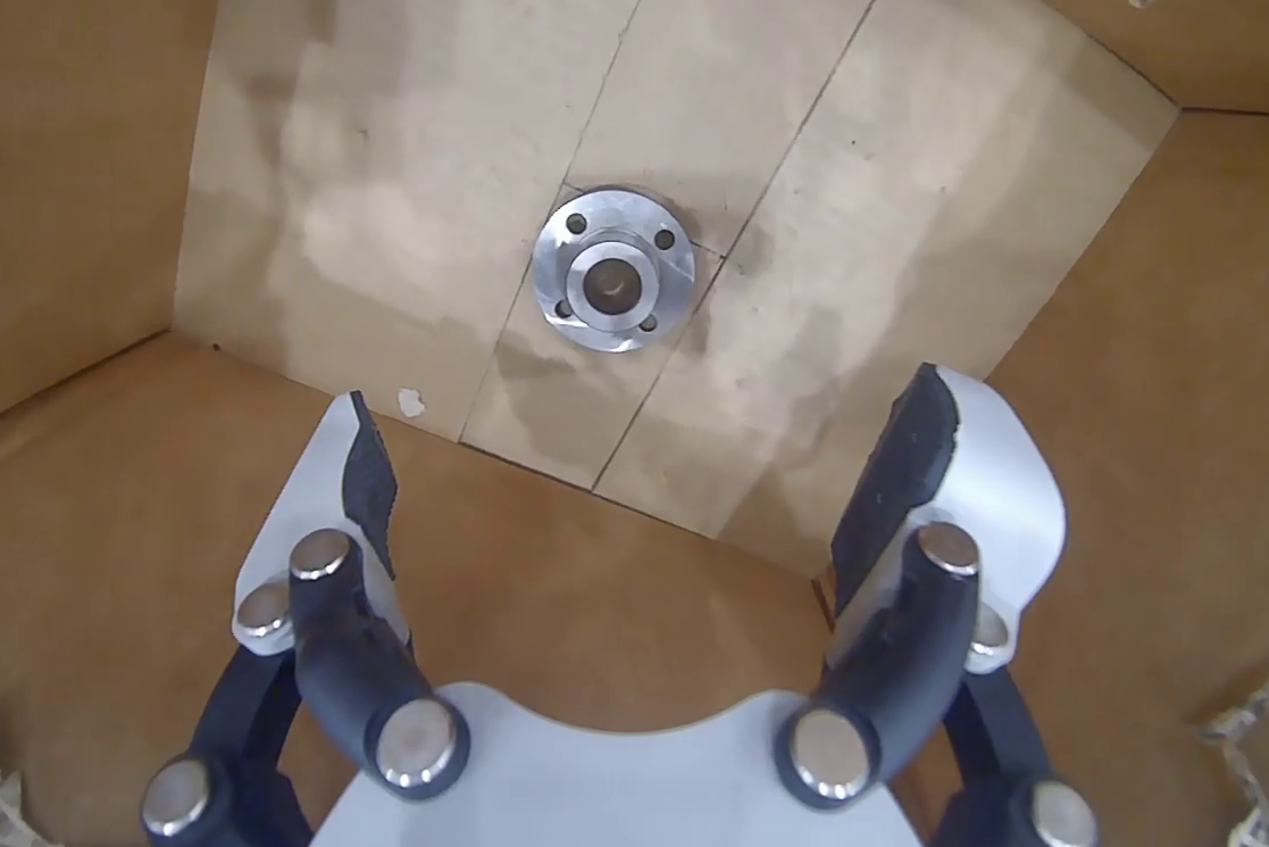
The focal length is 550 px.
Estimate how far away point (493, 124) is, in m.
0.17
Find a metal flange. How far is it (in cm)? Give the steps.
Location: (614, 287)
Edge pixels: (613, 187), (613, 351)
Span in pixels = 351 - 187 = 164 px
True span ≈ 5.6 cm
Distance = focal length * true span / span in pixels = 550 * 5.6 / 164 = 18.8 cm
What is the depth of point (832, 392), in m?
0.21
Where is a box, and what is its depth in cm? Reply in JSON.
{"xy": [99, 79], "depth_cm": 12.5}
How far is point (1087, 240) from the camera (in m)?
0.18
